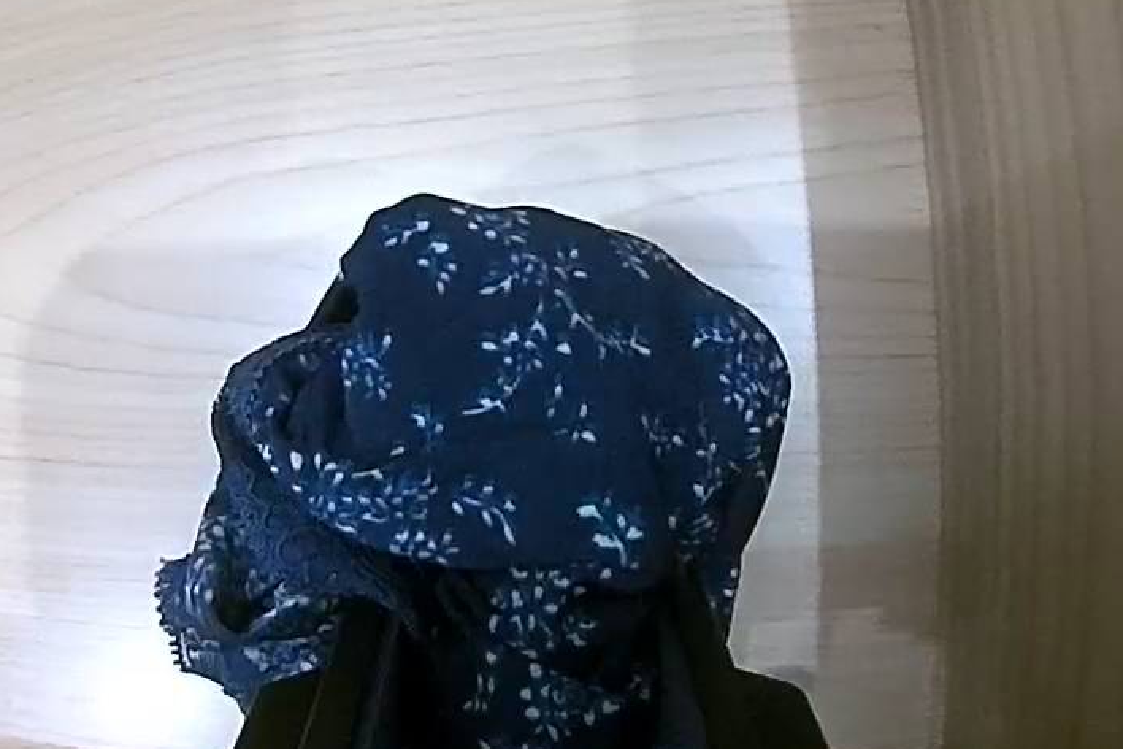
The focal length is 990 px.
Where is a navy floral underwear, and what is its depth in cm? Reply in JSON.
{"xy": [514, 413], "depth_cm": 9.8}
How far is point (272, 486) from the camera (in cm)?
10.4
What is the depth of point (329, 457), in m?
0.100
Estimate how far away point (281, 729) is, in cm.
8.8
